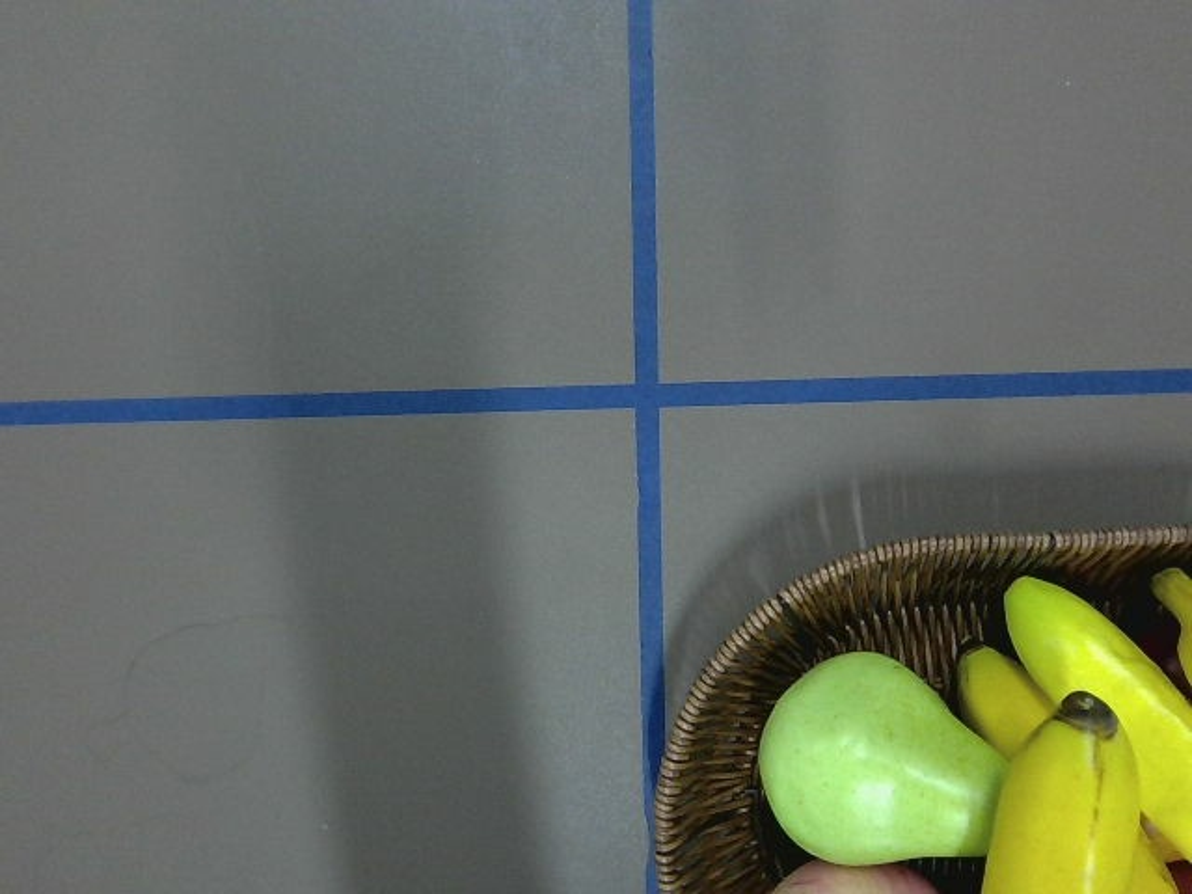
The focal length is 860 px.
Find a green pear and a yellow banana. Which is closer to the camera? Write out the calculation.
Green pear: pixel (876, 777), depth: about 29.5 cm
Yellow banana: pixel (1070, 790), depth: about 24.8 cm
Depths: 24.8 < 29.5
Closer: yellow banana
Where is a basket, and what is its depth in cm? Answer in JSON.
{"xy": [907, 600], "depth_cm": 35.1}
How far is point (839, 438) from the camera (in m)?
0.36
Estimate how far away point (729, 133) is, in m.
0.35
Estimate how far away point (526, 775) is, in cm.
37.2
